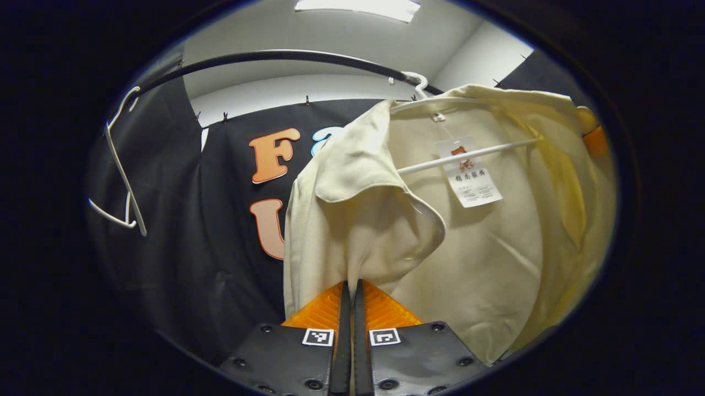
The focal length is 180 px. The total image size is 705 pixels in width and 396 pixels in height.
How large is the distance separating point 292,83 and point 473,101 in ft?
6.275

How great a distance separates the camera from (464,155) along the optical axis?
0.152m

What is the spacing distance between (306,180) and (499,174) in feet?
0.669

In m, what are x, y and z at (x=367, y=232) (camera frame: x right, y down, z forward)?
(0.011, 0.028, 0.131)

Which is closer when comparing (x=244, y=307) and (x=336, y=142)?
(x=336, y=142)

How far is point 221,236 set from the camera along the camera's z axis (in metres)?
0.630

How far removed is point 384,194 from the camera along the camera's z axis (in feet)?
0.438

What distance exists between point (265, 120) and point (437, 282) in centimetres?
114.5

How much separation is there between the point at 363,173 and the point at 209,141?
1.175 m

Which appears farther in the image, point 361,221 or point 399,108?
point 399,108

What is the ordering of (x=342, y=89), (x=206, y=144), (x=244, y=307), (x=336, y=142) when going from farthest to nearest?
(x=342, y=89)
(x=206, y=144)
(x=244, y=307)
(x=336, y=142)

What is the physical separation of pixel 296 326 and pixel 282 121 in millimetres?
1072

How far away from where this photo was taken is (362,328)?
7.0 cm

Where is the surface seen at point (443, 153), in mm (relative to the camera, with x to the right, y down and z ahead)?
(102, -60, 171)

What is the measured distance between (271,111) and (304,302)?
1179mm

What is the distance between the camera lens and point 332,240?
0.131 meters

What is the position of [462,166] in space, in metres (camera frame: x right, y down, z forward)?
(0.117, -0.041, 0.157)

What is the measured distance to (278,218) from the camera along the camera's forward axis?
2.225 ft

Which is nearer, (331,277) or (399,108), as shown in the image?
(331,277)

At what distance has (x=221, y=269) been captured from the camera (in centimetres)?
57.0

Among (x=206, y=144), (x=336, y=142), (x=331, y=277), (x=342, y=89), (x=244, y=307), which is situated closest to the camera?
(x=331, y=277)

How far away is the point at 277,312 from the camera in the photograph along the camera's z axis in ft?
1.882

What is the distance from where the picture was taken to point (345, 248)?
133 millimetres
